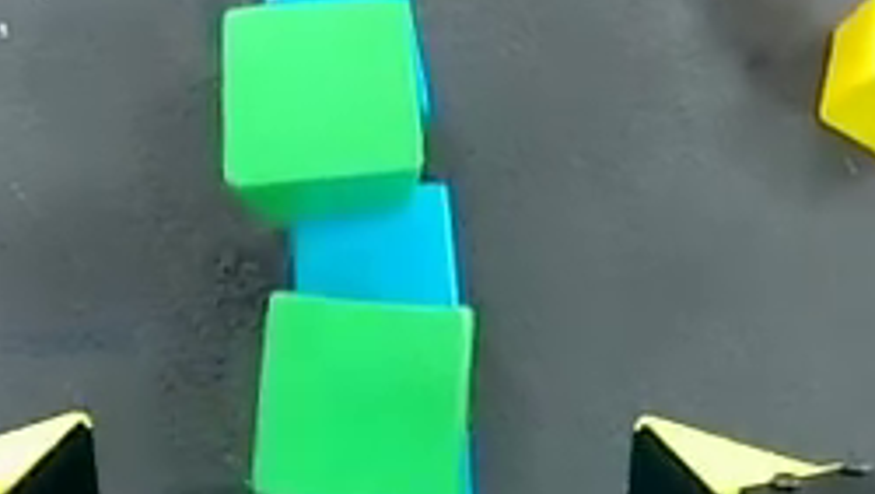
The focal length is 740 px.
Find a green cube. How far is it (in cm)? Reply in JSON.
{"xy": [369, 380], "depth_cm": 10.1}
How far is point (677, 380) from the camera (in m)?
0.154
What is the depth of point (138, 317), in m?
0.162
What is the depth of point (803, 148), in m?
0.169
